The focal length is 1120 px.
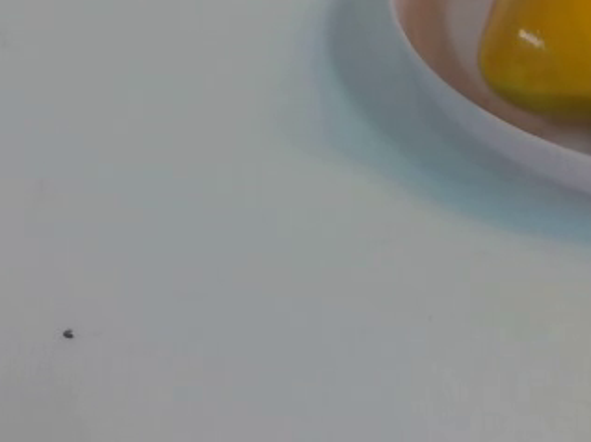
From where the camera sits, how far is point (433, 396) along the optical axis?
269 mm

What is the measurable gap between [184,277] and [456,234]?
0.075m

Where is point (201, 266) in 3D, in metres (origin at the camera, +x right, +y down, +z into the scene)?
(-0.025, 0.012, 0.302)

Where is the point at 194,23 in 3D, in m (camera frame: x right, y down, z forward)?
(-0.035, -0.068, 0.387)

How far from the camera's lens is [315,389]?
272 millimetres

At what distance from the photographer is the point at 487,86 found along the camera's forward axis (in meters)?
0.318

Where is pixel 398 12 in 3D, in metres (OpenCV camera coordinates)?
(0.033, -0.067, 0.360)

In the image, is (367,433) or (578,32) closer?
(367,433)

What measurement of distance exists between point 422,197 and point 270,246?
0.047 metres

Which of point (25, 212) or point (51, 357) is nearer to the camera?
point (51, 357)

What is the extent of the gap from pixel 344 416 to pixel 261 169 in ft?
0.299

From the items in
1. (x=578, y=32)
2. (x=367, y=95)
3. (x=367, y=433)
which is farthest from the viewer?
(x=367, y=95)

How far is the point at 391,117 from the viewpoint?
0.346 metres

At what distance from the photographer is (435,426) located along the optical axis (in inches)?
10.34

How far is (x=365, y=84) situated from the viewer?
0.359m

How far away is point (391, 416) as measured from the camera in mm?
265

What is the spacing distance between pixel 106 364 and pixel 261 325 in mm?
40

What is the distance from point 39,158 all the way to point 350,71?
10.2 cm

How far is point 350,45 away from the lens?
1.228 ft

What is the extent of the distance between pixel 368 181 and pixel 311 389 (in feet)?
0.251

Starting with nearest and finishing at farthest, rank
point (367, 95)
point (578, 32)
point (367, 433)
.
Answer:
point (367, 433)
point (578, 32)
point (367, 95)

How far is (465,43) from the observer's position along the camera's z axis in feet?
1.211
